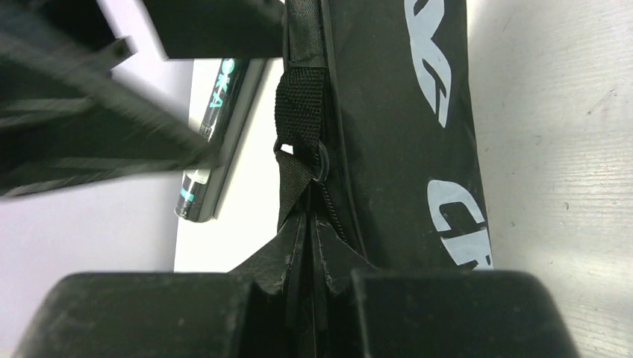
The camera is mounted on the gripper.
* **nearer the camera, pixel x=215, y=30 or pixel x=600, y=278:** pixel x=215, y=30
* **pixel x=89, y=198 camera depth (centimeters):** 65
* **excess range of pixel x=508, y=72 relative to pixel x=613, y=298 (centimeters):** 6
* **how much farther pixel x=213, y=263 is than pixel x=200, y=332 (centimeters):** 55
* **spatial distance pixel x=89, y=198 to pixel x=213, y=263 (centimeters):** 30
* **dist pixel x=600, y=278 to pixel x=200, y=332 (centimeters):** 27
